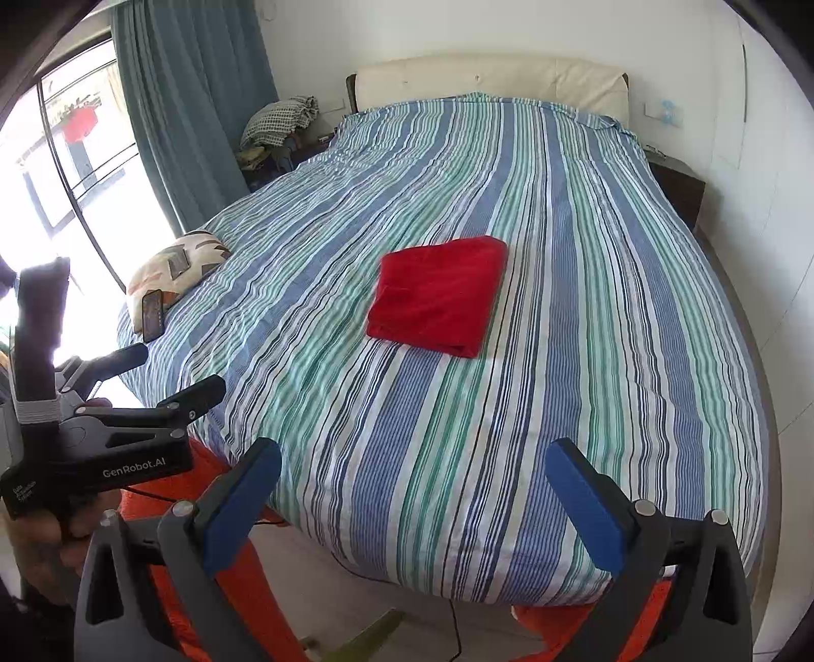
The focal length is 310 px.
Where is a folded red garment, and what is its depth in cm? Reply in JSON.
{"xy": [437, 295], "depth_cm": 48.7}
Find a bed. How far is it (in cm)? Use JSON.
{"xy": [635, 326], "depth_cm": 41.9}
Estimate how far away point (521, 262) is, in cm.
55.3
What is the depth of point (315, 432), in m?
0.40
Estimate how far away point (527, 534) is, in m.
0.28
